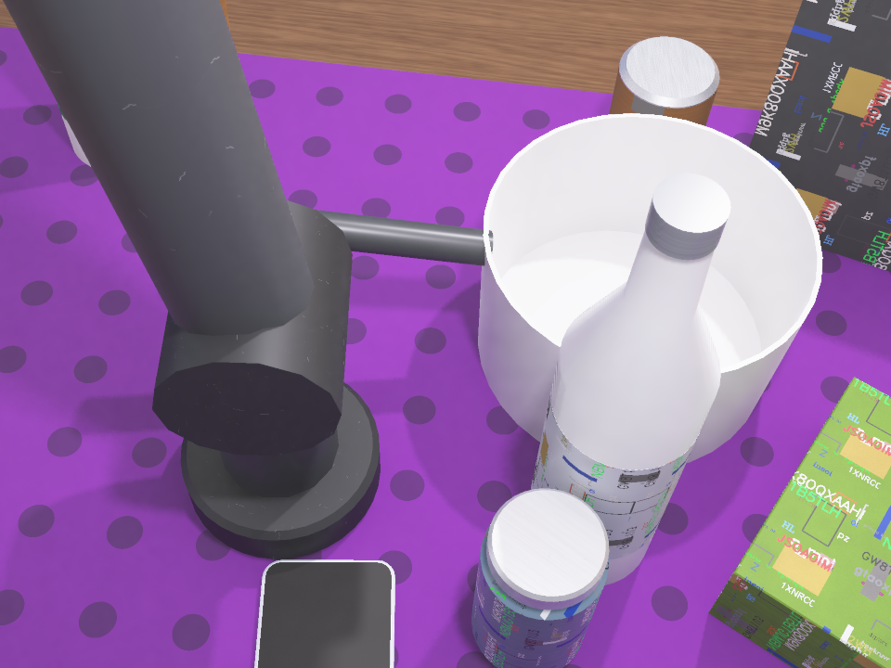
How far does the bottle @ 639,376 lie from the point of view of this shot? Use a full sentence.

From the lens, the bottle @ 639,376 is about 49.0 centimetres away.

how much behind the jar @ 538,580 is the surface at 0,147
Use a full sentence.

How much farther the surface at 0,147 is than the jar @ 538,580 from the camera: 30.3 centimetres.

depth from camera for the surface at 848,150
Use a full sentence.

The distance from the camera to the surface at 848,150 comes out to 73.0 centimetres.

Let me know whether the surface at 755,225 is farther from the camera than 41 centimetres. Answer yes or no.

Yes

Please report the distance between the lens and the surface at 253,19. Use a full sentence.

Along the camera's viewing axis, the surface at 253,19 is 232.2 centimetres out.

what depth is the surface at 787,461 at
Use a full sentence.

From where the picture was taken, the surface at 787,461 is about 71.1 centimetres away.

